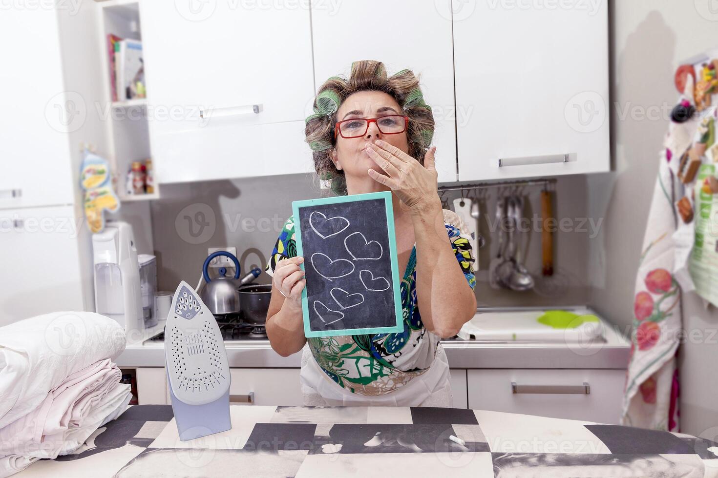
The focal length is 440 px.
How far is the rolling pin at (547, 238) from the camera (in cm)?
146.2
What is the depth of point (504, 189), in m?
1.41
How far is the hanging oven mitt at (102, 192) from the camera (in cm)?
118.7
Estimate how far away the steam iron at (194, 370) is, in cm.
65.9
